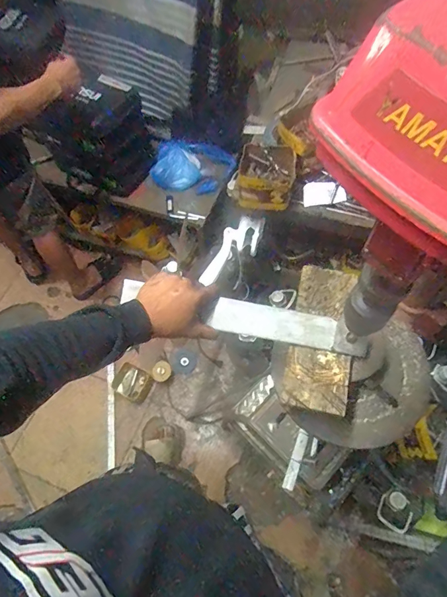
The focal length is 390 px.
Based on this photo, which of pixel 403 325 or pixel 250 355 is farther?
pixel 250 355

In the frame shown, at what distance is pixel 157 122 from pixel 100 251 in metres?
0.682

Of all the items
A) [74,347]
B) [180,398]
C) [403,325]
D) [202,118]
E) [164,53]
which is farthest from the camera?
[180,398]

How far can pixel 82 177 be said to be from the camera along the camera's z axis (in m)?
1.445

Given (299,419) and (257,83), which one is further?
(257,83)

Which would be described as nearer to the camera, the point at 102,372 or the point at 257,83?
the point at 257,83

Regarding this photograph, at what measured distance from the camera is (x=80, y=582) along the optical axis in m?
0.218

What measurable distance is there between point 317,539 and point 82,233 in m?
1.466

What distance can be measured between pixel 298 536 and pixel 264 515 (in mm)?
126

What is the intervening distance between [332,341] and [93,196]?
1.183 metres

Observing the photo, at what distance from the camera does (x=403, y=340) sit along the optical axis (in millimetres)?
659

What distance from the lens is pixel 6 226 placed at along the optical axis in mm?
1686

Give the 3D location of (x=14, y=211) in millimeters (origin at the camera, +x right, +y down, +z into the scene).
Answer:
(-870, -363, 1641)

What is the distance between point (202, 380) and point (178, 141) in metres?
0.883

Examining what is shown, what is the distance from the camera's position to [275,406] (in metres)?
0.986

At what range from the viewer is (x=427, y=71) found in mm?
203

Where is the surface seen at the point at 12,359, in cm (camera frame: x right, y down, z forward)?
(-23.6, 6.8, 44.1)

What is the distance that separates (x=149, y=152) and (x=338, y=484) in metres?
1.201

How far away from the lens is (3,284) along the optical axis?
175.0 cm

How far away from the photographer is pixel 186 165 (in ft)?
4.331

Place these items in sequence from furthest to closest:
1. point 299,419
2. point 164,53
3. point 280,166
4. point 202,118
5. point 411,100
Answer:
point 202,118 > point 164,53 > point 280,166 > point 299,419 > point 411,100

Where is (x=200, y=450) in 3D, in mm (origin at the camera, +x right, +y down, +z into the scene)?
(-83, 552, 1432)

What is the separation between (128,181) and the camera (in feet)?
4.517
